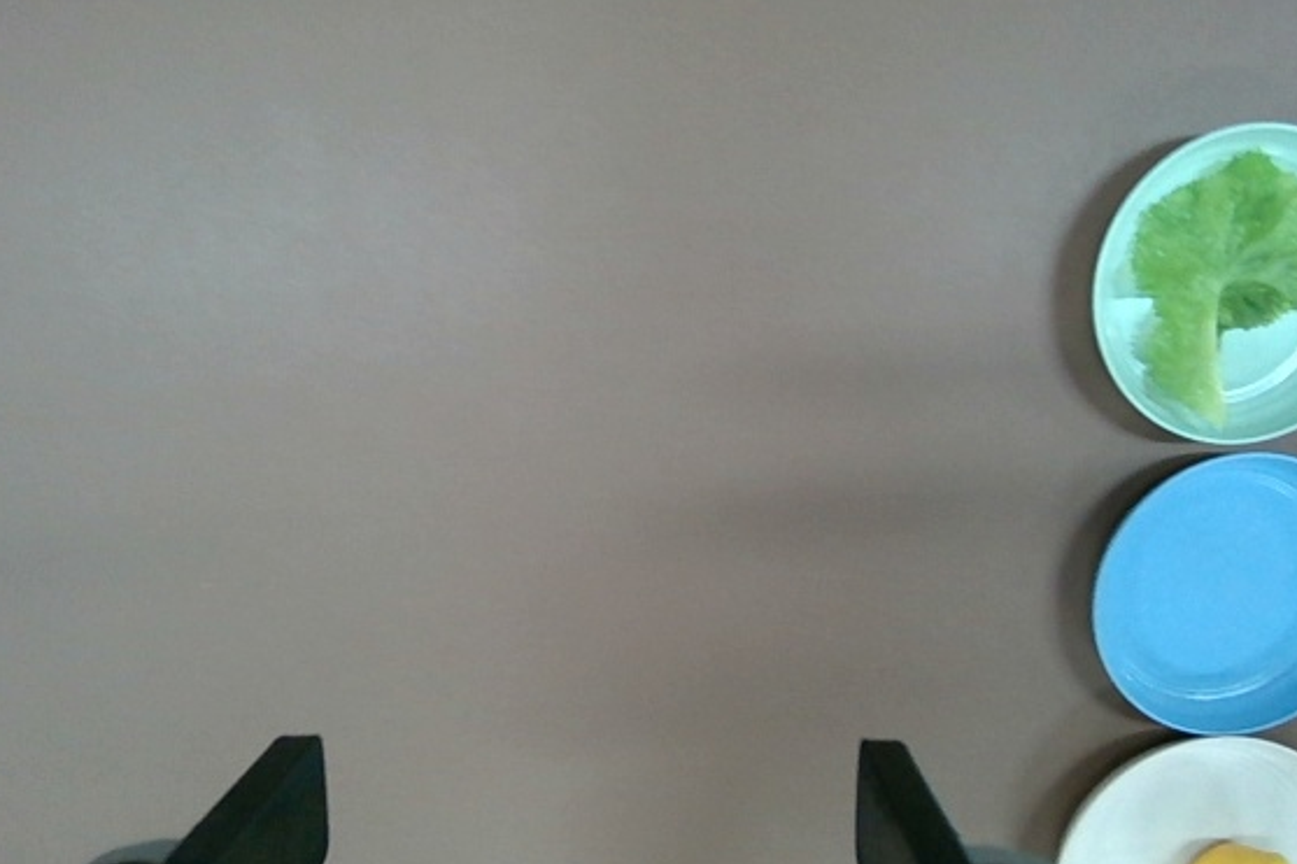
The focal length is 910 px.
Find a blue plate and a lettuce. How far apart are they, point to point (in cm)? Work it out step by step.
Blue plate: at (1237, 578), depth ~ 61.5 cm
Lettuce: at (1242, 248), depth ~ 56.3 cm
Gap across the image ~ 21.8 cm
Depth gap = 61.5 - 56.3 = 5.2 cm
Straight-line distance = sqrt(gap across the image**2 + depth gap**2) = sqrt(21.8**2 + 5.2**2) = 22.4 cm
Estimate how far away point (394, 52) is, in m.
0.539
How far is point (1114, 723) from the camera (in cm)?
63.7
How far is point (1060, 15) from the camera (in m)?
0.552
